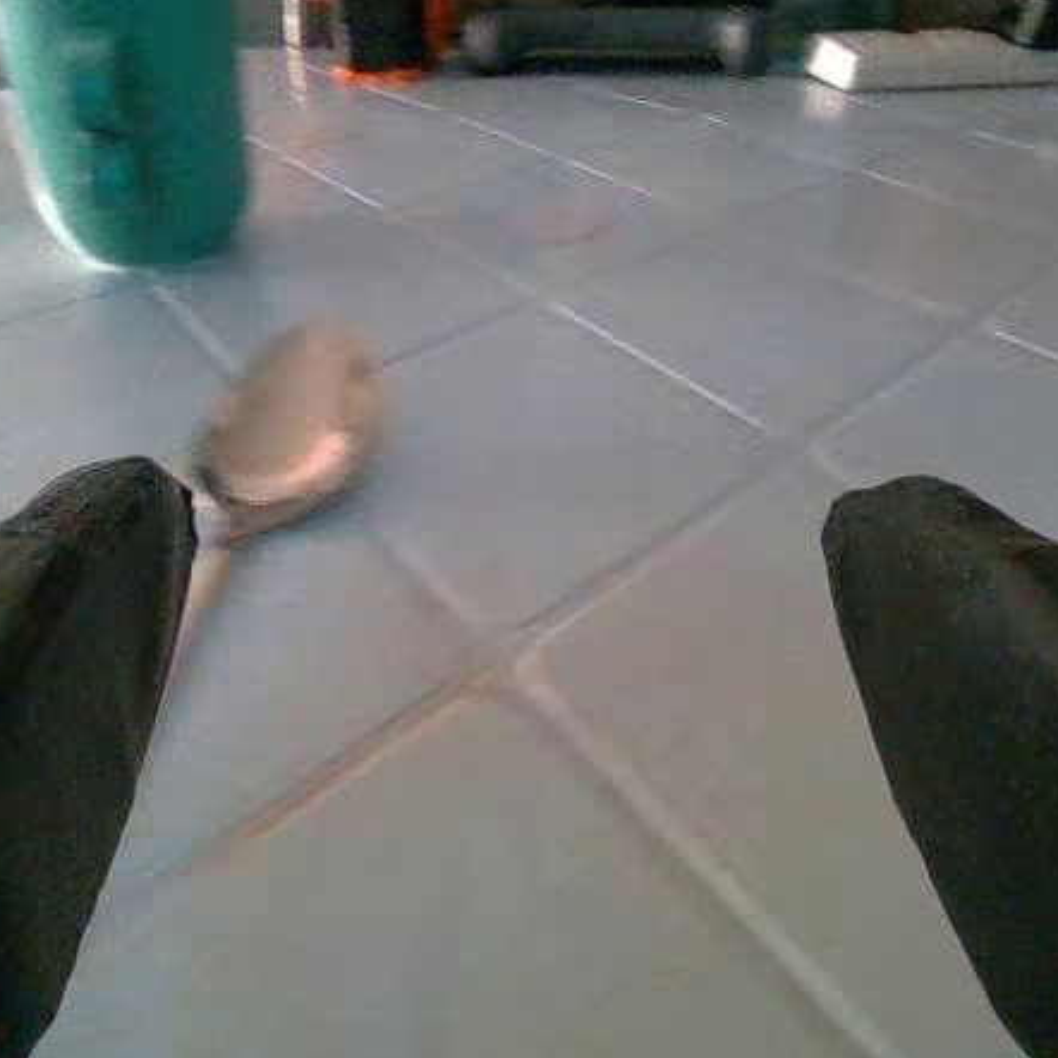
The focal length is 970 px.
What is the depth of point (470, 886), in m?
0.145
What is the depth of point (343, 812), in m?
0.156
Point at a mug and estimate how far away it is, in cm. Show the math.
Position in the image: (116, 56)
Opposite edges: (17, 124), (239, 104)
Size in the image = √((239 − 17)² + (124 − 104)²) = 223 px
Physical size ≈ 7.1 cm
Depth = focal length × physical size ÷ size in the image = 970 × 7.1 ÷ 223 = 30.9 cm
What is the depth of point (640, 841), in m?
0.152
